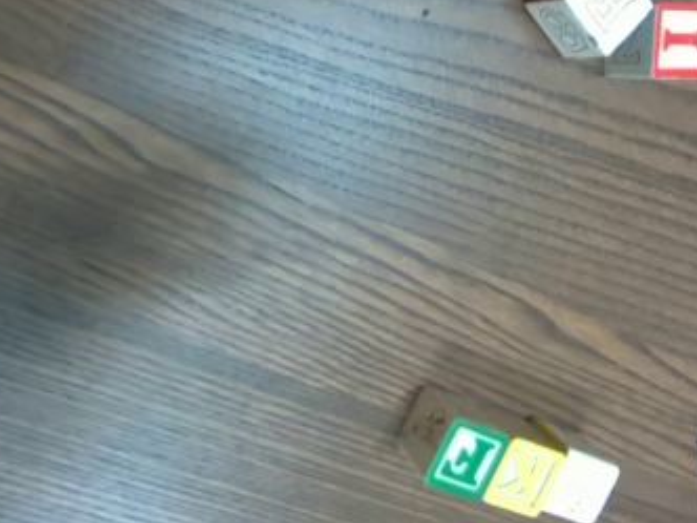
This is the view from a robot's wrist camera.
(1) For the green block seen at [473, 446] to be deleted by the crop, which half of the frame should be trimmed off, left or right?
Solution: Right
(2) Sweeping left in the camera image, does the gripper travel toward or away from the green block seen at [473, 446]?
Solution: Away from
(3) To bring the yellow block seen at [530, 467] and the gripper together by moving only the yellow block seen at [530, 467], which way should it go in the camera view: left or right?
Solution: Left
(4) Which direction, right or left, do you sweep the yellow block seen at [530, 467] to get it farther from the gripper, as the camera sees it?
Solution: Right
